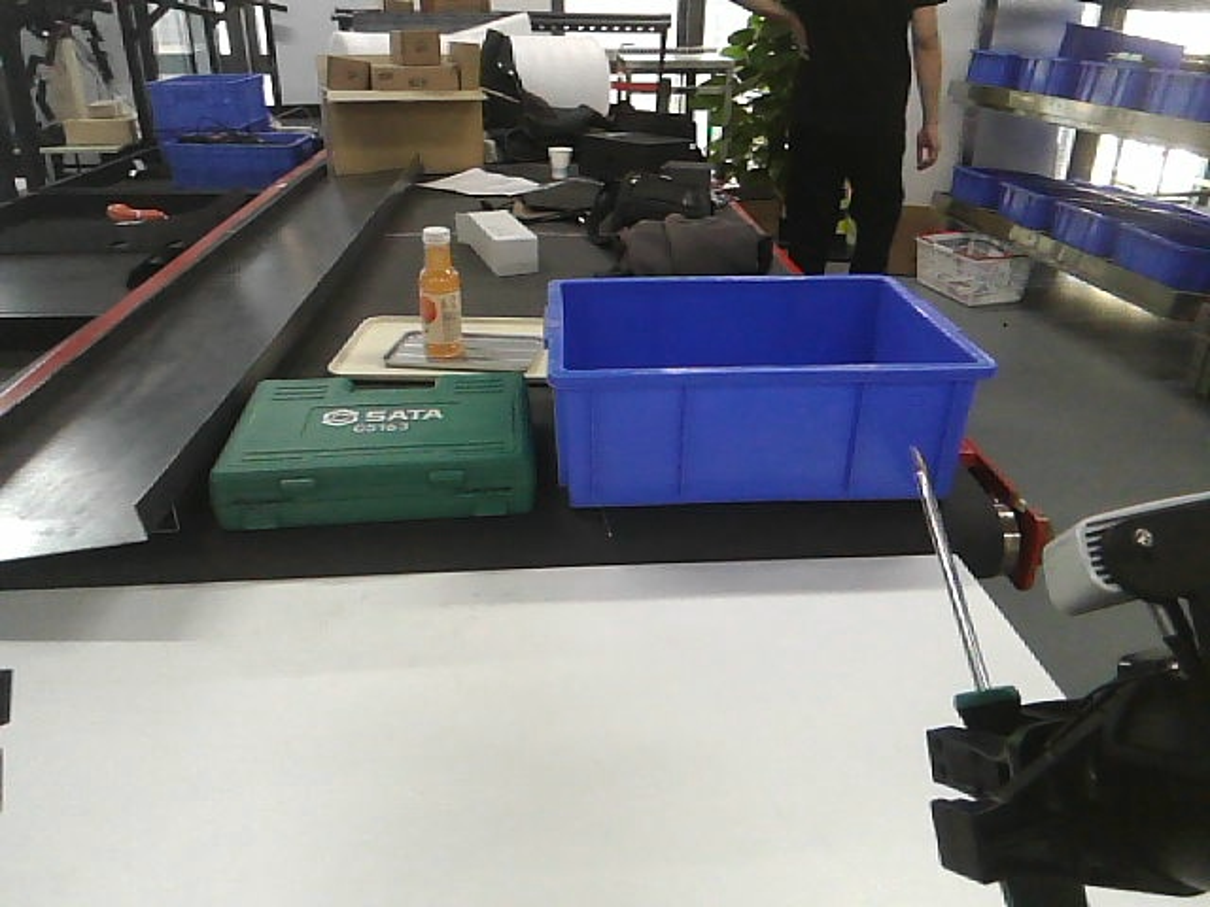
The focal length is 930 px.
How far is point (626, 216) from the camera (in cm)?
209.1
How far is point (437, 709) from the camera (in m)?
0.828
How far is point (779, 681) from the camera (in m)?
0.861
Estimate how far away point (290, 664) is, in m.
0.887
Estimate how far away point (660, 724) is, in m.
0.813
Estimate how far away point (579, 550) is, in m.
1.020
